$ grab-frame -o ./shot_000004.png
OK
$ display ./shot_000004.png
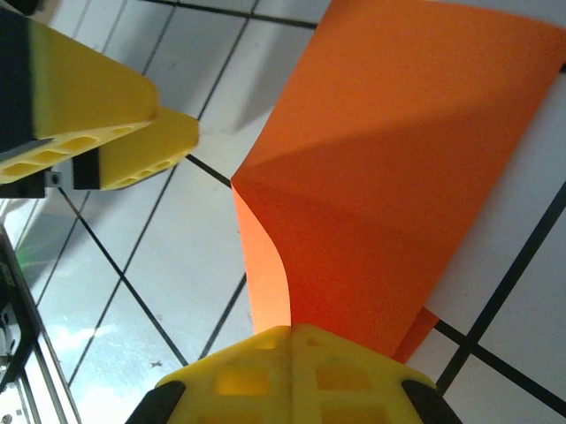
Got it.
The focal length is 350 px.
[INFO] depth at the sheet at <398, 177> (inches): 5.5
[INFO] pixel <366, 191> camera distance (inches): 5.8
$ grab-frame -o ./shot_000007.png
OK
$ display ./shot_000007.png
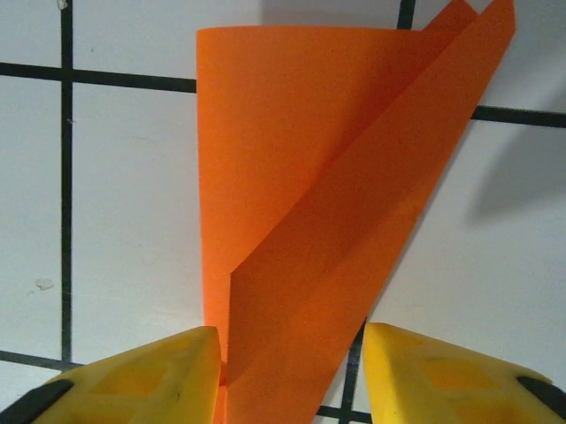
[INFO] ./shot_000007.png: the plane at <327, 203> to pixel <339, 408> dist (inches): 2.8
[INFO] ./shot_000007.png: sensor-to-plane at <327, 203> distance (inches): 3.6
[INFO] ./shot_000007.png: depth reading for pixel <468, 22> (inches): 3.6
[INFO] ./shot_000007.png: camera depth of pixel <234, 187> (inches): 4.0
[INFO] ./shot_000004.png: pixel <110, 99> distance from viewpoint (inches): 4.5
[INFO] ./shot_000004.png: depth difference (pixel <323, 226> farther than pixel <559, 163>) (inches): 1.3
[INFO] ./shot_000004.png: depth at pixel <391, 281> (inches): 5.2
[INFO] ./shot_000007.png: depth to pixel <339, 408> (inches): 4.5
